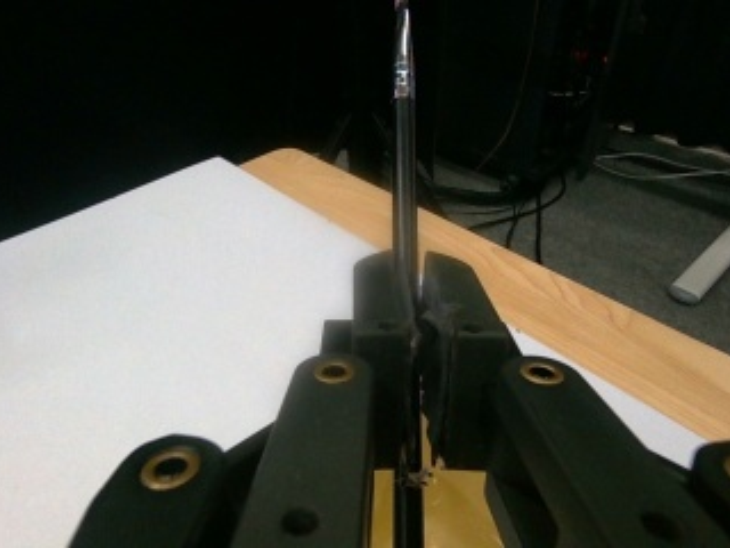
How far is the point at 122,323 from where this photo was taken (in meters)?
0.361

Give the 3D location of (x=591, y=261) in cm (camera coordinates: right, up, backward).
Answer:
(64.5, 3.6, -141.2)

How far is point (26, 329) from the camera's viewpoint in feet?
1.178

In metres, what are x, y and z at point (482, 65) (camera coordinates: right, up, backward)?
(0.352, 0.625, -1.485)

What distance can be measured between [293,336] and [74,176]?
2.502 ft

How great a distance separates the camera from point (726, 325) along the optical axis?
1199 mm

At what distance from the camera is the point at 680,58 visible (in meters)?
1.748

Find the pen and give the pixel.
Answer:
(402, 147)

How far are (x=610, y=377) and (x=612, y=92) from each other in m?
1.786

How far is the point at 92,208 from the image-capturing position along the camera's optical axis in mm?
493

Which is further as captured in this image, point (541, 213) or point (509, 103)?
point (541, 213)

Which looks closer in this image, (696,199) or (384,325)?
(384,325)

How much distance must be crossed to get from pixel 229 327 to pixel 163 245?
0.134 metres

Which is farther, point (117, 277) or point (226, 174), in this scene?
point (226, 174)

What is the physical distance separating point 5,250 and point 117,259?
11.2 centimetres

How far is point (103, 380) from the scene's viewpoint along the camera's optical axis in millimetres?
320

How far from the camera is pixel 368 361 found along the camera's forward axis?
3.17 inches

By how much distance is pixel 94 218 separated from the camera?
18.91 inches
